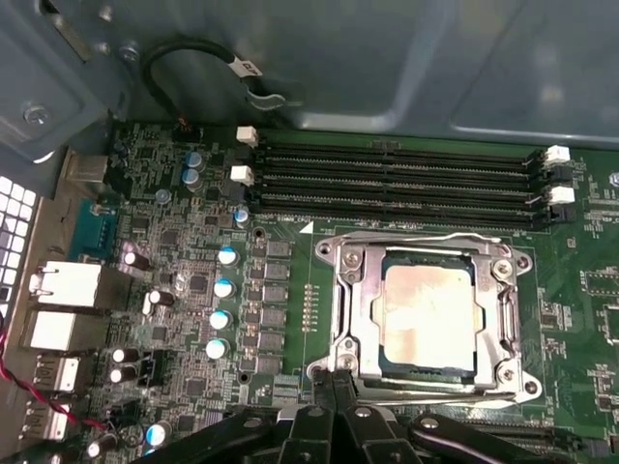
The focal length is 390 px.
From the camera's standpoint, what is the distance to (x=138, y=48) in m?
0.15

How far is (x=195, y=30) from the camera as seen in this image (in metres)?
0.14

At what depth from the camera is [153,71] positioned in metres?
0.16

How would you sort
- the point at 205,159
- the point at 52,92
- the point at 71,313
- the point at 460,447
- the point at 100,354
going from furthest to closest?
the point at 205,159, the point at 100,354, the point at 71,313, the point at 52,92, the point at 460,447

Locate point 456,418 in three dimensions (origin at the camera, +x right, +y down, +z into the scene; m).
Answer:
(0.064, 0.078, 0.163)

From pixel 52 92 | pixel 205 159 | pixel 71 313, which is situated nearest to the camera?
pixel 52 92

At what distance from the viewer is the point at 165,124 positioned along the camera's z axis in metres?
0.20

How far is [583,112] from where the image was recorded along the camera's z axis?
17.2 cm

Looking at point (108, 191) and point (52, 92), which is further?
point (108, 191)

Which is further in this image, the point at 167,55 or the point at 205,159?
the point at 205,159

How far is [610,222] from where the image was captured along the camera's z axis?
18.7cm

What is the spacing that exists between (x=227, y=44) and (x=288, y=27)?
26 millimetres

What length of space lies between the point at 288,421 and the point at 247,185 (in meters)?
0.11

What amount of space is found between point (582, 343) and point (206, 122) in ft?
0.69

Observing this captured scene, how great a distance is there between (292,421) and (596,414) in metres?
0.14

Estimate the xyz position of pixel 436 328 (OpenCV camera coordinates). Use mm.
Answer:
(56, 40, 166)

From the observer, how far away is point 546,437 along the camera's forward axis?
0.521 feet

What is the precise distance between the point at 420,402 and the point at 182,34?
0.18m

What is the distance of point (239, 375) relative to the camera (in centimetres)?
16.9

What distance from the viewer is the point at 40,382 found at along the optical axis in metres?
0.15

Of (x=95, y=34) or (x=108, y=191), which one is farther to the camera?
(x=108, y=191)

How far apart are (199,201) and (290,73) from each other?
74mm

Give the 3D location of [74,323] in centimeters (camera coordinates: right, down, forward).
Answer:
(-9.1, 3.4, 14.9)
